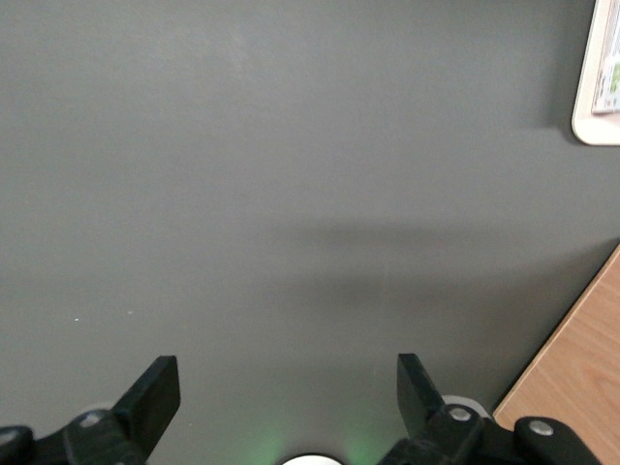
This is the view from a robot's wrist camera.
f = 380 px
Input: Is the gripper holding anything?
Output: No, there is nothing between its fingers.
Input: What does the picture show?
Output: A mostly bare grey surface with black gripper fingers at the bottom, the corner of a pale tray-like object at the top right, and a wooden piece at the lower right.
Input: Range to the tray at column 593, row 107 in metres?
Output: 0.492 m from the camera.
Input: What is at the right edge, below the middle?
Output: A flat, light brown wooden piece
